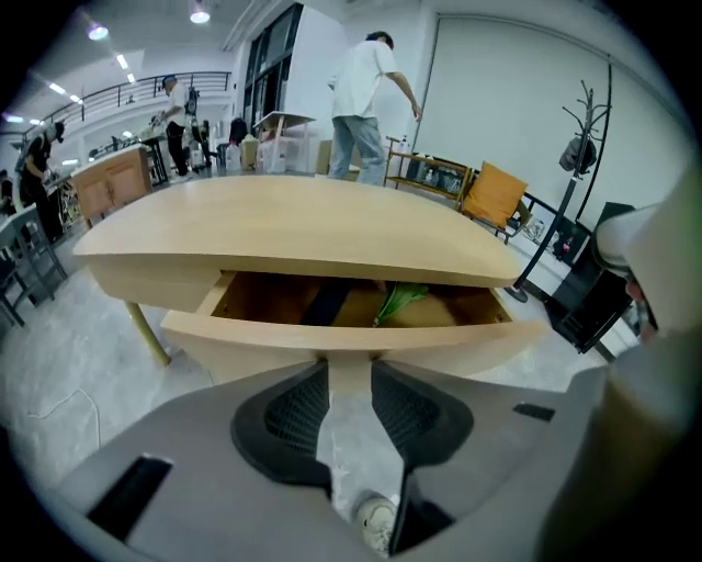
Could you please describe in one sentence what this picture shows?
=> A wide-angle view shows a light wooden table with its drawer pulled out and something green and leafy inside, in a bright room with several people and an orange chair in the background.
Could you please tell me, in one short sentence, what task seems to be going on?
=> The gripper seems to be working with the drawer of a wooden table.
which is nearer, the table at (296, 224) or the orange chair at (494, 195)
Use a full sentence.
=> Weighing the table at (296, 224) against the orange chair at (494, 195) for camera distance, the nearer is the table.
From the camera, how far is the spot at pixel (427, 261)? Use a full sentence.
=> Seen from the camera, the spot at pixel (427, 261) lies at a depth of 0.148 m.
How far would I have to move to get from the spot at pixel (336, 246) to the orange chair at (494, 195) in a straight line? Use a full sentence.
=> The straight-line distance between the spot at pixel (336, 246) and the orange chair at (494, 195) is 1.469 m.
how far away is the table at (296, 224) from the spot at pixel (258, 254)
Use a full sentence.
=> As the crow flies, the spot at pixel (258, 254) to the table at (296, 224) is 0.068 m.
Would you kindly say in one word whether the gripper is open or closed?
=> Open
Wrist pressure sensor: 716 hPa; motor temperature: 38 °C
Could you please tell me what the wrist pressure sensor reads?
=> 716 hPa
